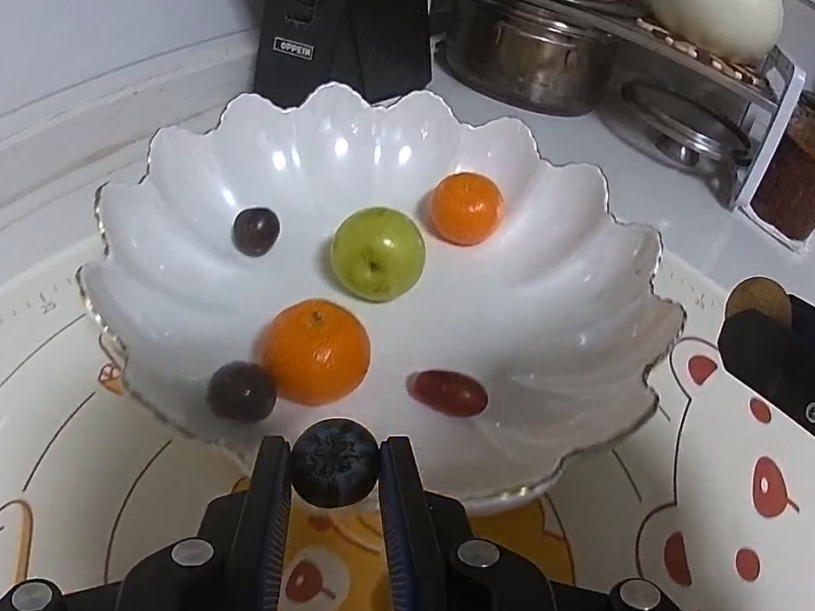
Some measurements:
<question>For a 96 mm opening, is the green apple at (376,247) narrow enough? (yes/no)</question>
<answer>Yes.</answer>
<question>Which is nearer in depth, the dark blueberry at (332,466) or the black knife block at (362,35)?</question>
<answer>The dark blueberry.</answer>
